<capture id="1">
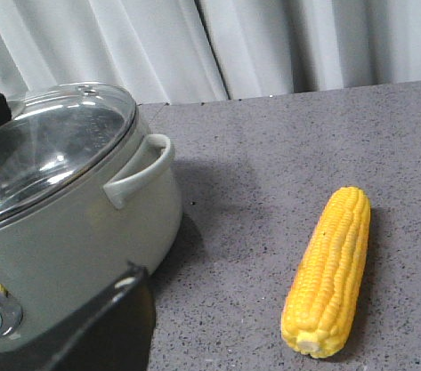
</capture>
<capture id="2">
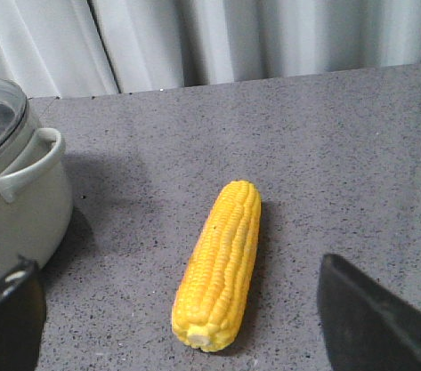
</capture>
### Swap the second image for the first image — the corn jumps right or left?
right

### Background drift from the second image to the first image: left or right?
right

